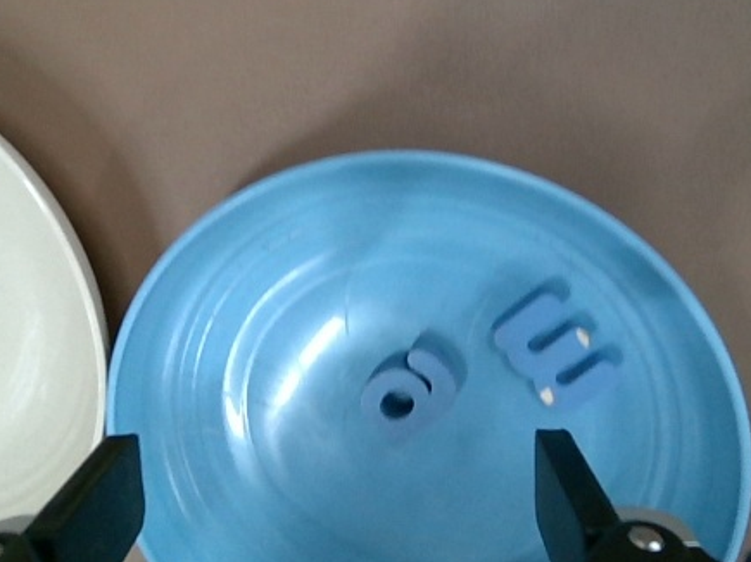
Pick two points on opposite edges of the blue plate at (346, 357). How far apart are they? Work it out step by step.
Actual span: about 18.7 cm
Edge pixels: (111, 381), (738, 381)
Span in the image = 738 - 111 = 627 px
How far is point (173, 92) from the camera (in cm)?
21.9
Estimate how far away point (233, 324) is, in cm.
22.7
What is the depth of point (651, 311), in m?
0.196
